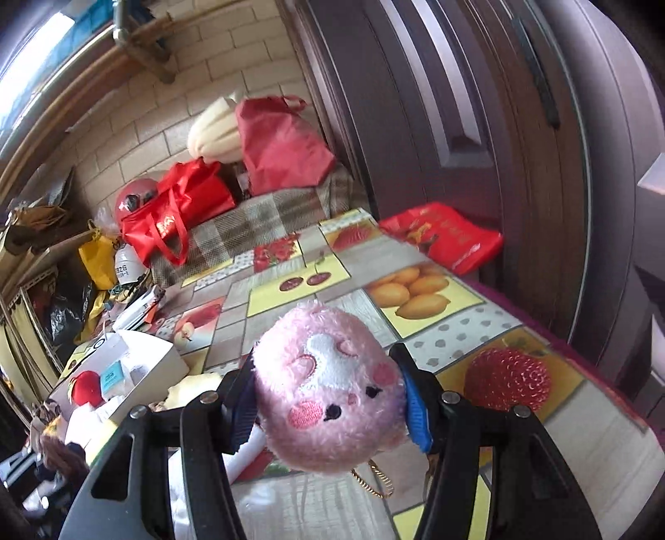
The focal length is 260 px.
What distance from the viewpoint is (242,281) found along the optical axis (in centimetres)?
48.2

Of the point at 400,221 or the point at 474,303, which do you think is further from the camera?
the point at 400,221

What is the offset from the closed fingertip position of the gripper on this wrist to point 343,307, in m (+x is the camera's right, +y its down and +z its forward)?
(0.015, -0.006, 0.166)

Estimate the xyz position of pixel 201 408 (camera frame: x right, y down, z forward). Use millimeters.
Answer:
(-41, 41, 67)

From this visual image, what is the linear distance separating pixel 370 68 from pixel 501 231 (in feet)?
1.977

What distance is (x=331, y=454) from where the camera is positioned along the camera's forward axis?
7.2cm

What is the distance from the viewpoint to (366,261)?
38.4 centimetres

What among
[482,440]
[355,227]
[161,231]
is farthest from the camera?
[161,231]

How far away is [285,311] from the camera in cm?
33.5

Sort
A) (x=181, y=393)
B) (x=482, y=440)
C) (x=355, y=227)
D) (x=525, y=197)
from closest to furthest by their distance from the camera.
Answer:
(x=482, y=440), (x=181, y=393), (x=525, y=197), (x=355, y=227)

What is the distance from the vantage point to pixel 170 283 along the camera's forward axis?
2.424 feet

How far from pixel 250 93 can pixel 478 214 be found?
3.229 feet

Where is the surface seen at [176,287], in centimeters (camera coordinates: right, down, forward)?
(-39.1, 1.5, 57.1)

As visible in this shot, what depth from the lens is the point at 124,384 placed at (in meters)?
0.236

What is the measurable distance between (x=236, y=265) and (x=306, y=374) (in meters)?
0.511

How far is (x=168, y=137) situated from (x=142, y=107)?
0.805 feet

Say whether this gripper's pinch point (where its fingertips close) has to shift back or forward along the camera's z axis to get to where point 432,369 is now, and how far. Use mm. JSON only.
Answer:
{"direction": "forward", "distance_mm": 46}

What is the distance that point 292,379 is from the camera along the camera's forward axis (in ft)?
0.287

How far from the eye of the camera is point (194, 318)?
40.4 centimetres

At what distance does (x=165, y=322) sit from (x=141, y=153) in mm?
914

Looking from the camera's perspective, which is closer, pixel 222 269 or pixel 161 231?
pixel 222 269

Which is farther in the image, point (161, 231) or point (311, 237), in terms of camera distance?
point (161, 231)

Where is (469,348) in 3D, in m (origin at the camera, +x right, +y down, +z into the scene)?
(0.110, 0.053, 0.176)

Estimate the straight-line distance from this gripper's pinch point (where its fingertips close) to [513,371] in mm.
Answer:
132

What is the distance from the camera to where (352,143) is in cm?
71.8

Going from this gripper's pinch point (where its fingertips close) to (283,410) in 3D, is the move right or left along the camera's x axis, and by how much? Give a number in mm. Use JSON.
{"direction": "left", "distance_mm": 18}
